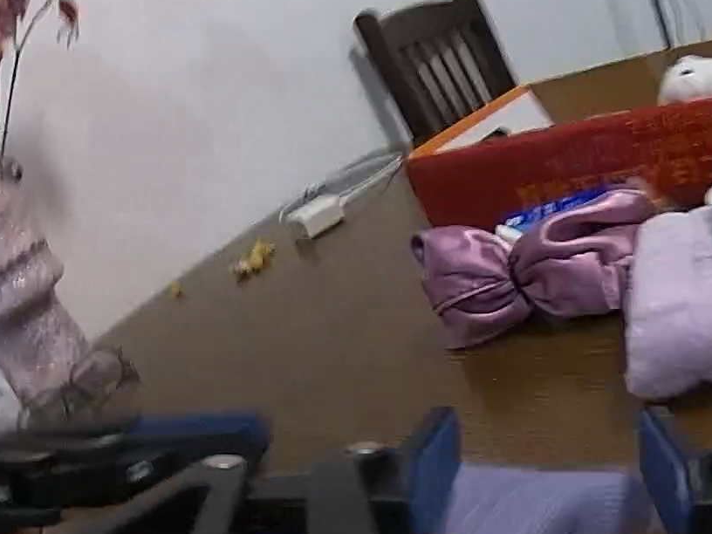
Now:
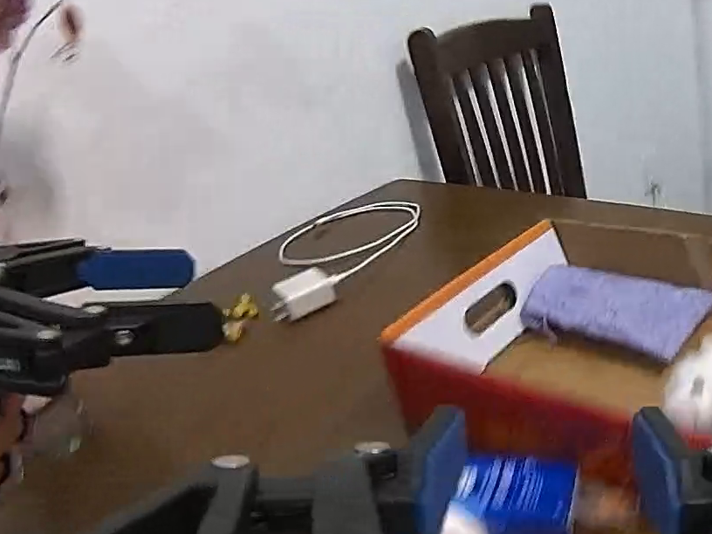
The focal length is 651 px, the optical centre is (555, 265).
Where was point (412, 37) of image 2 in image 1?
[359, 19]
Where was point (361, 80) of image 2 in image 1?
[321, 65]
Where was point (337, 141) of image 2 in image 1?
[310, 121]
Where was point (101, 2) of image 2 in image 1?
[81, 12]
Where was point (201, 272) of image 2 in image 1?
[206, 253]
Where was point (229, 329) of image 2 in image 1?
[249, 263]
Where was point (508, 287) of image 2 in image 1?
[504, 134]
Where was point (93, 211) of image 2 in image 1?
[99, 201]
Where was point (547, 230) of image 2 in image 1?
[526, 91]
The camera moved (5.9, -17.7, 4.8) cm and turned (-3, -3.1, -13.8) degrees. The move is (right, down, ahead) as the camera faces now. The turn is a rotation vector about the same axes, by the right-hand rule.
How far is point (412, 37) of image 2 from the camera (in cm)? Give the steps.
Match in image 1: (359, 19)
Lens distortion: too large to triangulate
Depth by eye ≈ 93.7 cm
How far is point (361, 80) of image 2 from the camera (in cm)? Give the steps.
Match in image 1: (321, 65)
Lens distortion: too large to triangulate
Depth by eye ≈ 94.0 cm
